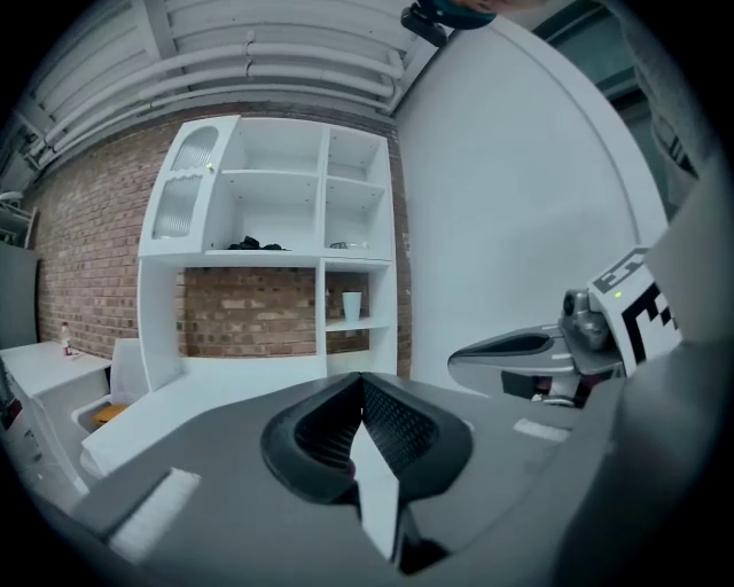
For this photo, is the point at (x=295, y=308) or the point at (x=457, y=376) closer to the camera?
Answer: point at (x=457, y=376)
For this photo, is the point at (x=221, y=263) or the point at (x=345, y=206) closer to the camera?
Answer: point at (x=221, y=263)
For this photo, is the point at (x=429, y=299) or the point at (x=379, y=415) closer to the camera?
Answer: point at (x=379, y=415)
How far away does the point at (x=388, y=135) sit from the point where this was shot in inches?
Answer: 44
